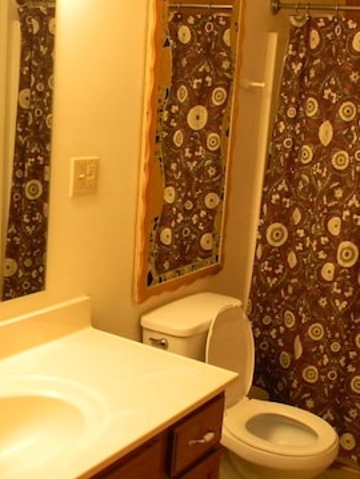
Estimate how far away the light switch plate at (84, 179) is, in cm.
171.4
